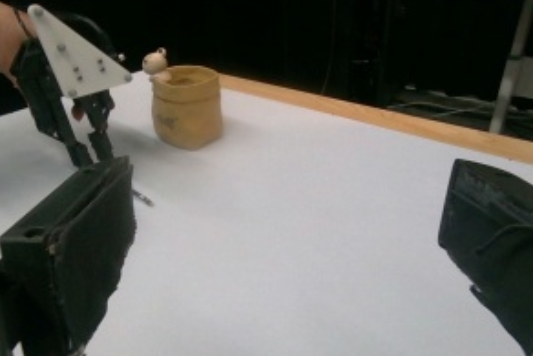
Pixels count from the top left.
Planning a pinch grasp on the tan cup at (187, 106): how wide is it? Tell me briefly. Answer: The real-world width of the tan cup at (187, 106) is close to 76 millimetres.
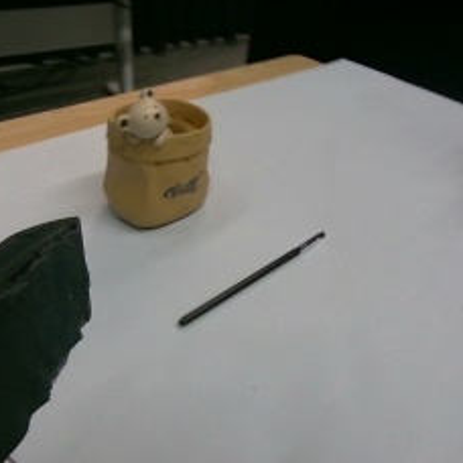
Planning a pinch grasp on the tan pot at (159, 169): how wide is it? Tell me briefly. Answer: The real-world width of the tan pot at (159, 169) is close to 75 millimetres.
